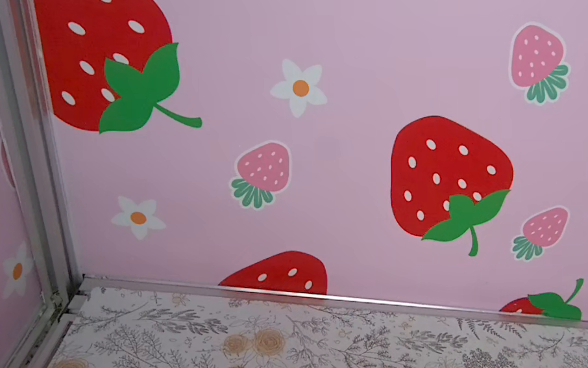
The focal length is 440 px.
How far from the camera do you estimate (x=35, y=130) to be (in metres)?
0.532

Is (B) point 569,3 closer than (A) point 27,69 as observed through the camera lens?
Yes

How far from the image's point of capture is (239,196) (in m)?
0.593

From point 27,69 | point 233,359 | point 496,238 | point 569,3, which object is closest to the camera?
point 569,3

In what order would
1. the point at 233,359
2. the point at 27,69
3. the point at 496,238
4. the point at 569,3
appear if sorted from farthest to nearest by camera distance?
the point at 496,238
the point at 233,359
the point at 27,69
the point at 569,3

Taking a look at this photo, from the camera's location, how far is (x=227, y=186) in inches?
23.08

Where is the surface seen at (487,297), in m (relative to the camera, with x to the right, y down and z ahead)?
(0.313, 0.172, 0.653)

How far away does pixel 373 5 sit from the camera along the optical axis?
46.4 centimetres

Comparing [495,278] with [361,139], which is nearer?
[361,139]

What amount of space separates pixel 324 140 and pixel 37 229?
0.356 metres

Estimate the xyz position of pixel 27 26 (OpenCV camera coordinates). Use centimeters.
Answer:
(-25.4, -14.4, 49.3)

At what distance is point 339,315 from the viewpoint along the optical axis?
0.615 metres

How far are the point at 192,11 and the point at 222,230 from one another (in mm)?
263

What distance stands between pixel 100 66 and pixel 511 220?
1.786 feet

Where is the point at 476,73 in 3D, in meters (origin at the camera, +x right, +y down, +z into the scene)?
(0.216, -0.122, 0.488)

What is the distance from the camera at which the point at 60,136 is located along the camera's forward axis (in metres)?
0.565

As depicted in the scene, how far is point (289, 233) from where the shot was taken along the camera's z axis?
2.027ft

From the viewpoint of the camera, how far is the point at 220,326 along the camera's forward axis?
589 mm

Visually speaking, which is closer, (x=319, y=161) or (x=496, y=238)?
(x=319, y=161)

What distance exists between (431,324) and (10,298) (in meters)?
0.531

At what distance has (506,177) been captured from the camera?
552 millimetres

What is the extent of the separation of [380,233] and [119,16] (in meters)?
0.391

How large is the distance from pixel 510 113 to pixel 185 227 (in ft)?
1.461
